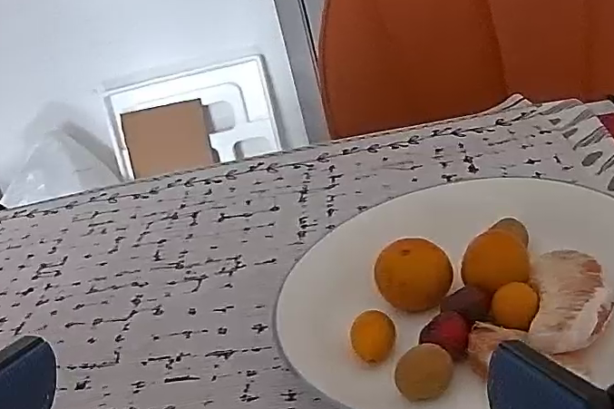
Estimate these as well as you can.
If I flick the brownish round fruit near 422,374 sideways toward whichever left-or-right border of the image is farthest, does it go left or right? Left.
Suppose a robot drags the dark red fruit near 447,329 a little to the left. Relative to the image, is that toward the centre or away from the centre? Toward the centre.
